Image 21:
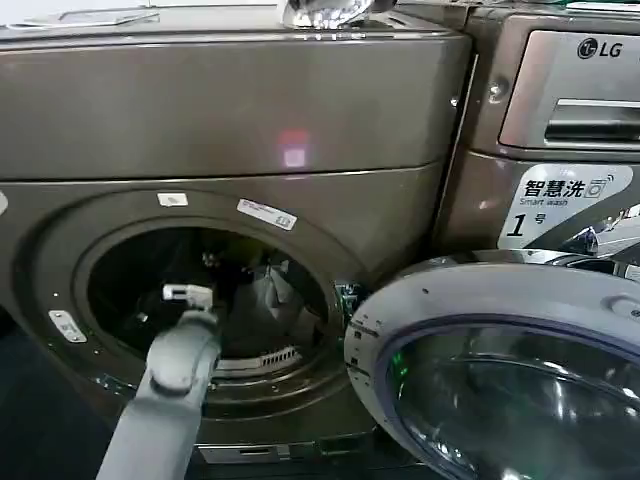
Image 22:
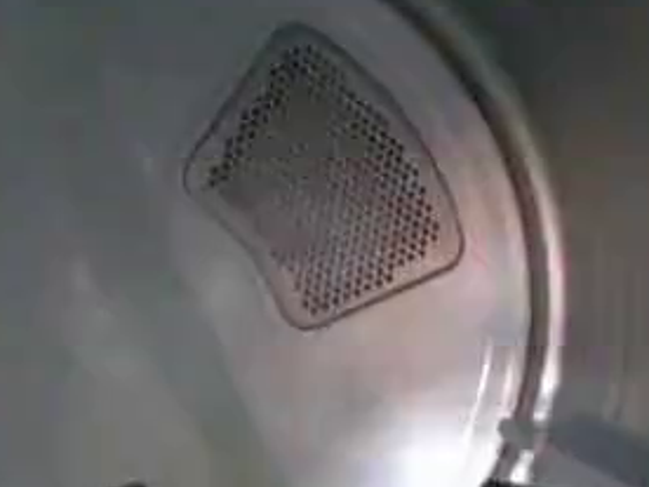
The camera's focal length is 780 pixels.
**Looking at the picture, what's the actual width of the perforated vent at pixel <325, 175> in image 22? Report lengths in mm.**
159 millimetres

